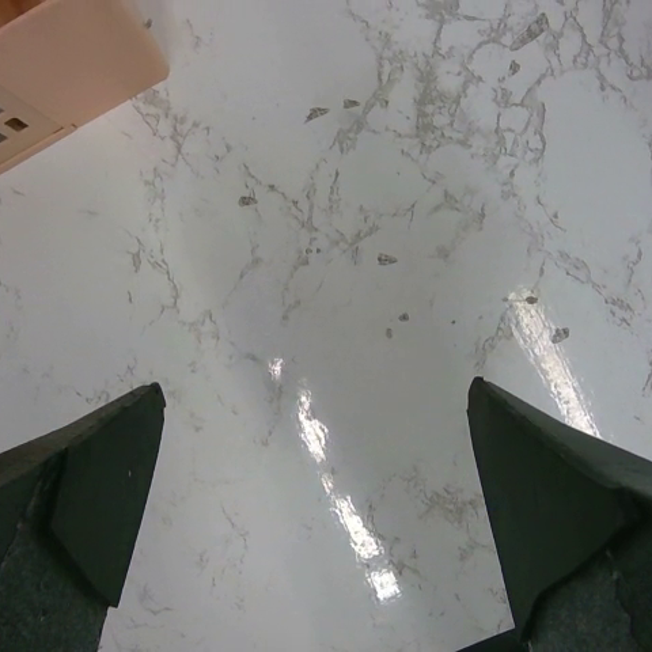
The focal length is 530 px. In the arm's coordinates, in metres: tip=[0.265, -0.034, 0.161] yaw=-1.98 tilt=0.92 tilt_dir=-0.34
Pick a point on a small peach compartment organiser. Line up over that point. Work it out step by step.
Small peach compartment organiser: pixel (31, 68)
Going straight down, the gripper lands at: (343, 371)
Error right in the image ~ -0.140 m
Error up in the image ~ 0.145 m
Image right, in the arm's axes = (cos(yaw), sin(yaw)) = (cos(-1.98), sin(-1.98)) = (-0.398, -0.917)
Image up, in the arm's axes = (-sin(yaw), cos(yaw)) = (0.917, -0.398)
Move = error right * image right + error up * image up = -0.140 * (-0.398, -0.917) + 0.145 * (0.917, -0.398) = (0.189, 0.071) m
Goal = tip + move = (0.265, -0.034) + (0.189, 0.071) = (0.454, 0.037) m
Distance to move = sqrt(0.189**2 + 0.071**2) = 0.202 m
Lined up before moving (within 0.02 m)? 0.202 >= 0.02, so no
